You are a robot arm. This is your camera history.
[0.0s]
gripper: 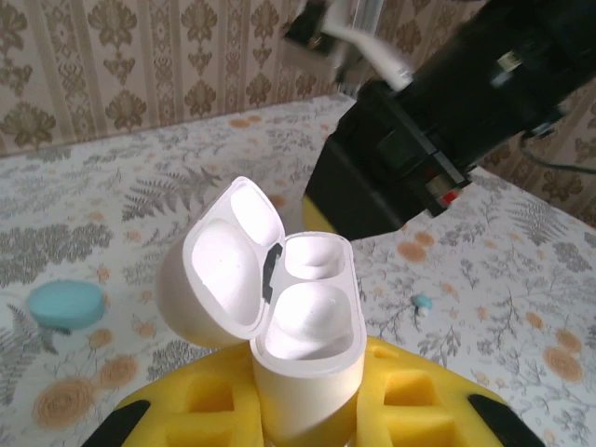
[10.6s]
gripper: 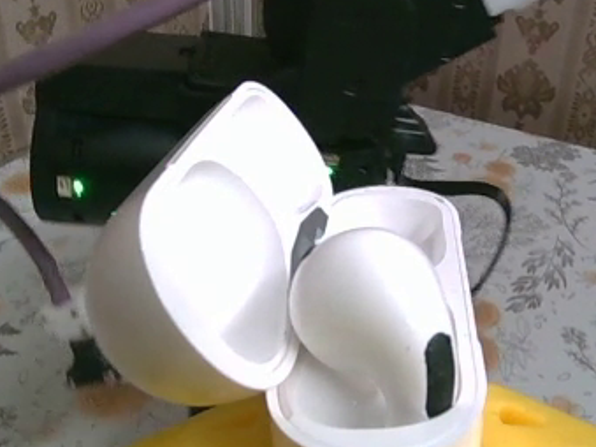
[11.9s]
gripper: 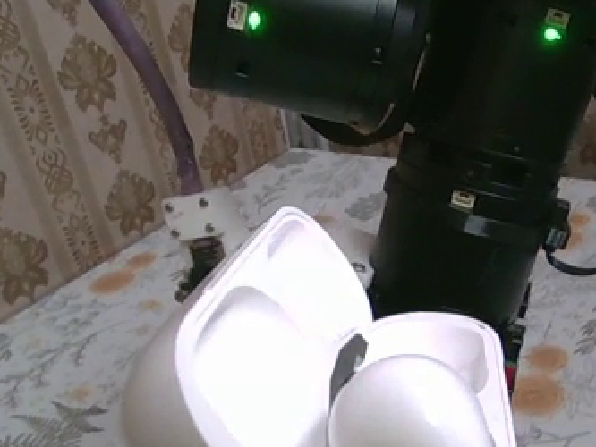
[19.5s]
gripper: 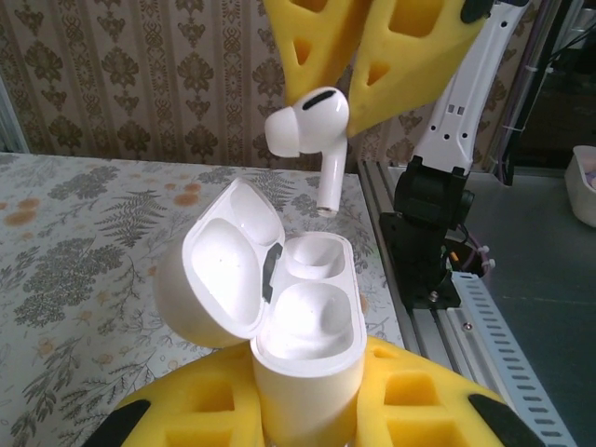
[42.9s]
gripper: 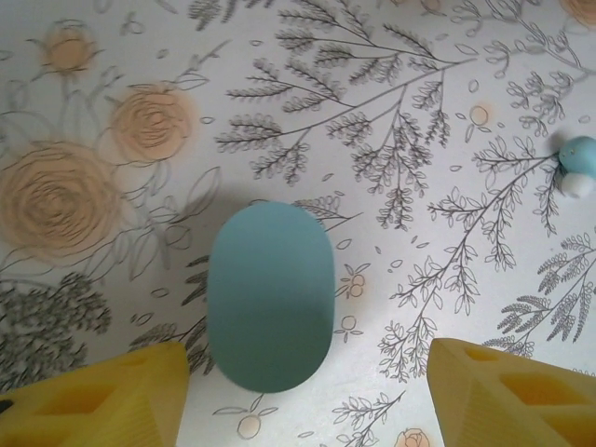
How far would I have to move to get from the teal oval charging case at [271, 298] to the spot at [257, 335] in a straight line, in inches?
0.5
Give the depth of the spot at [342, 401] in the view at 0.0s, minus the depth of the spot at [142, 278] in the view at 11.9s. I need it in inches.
-23.9
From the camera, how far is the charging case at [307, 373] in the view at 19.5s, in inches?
2.3
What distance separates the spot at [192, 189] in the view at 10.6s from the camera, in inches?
2.8
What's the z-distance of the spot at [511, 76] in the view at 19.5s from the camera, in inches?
26.2
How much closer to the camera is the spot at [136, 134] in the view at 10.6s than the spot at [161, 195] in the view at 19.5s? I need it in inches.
14.7
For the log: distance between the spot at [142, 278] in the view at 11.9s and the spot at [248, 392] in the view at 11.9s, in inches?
24.4
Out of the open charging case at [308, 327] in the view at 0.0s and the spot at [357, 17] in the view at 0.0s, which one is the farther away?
spot at [357, 17] in the view at 0.0s
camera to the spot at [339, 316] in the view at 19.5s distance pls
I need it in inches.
2.9
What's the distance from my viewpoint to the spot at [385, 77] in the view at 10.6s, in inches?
8.0
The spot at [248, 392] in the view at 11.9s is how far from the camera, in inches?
2.6
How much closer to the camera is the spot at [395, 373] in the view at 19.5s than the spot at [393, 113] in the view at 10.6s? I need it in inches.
5.6
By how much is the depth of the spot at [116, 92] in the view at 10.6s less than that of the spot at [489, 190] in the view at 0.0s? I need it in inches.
16.8
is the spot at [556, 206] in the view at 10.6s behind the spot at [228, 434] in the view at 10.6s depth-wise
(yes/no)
Yes.
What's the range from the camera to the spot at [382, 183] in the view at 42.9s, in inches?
5.9
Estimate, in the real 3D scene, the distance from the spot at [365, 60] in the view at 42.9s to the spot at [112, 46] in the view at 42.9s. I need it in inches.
3.9
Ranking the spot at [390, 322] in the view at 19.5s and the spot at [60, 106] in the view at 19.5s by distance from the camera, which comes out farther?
spot at [60, 106] in the view at 19.5s
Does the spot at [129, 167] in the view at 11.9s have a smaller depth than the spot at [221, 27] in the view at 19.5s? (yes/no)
No.
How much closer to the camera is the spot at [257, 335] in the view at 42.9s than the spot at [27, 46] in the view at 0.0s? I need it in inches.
14.5
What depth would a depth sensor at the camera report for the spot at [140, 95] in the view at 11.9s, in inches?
30.6
